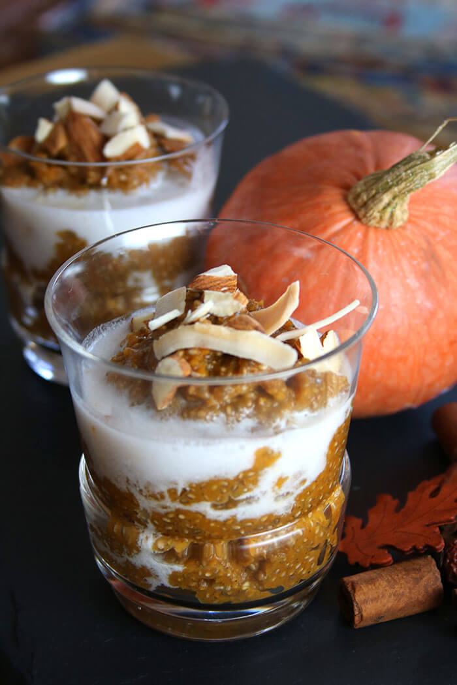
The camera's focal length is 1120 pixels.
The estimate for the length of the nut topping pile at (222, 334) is 59 millimetres.
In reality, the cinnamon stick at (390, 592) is 14 millimetres wide.
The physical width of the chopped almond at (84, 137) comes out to 11 millimetres.
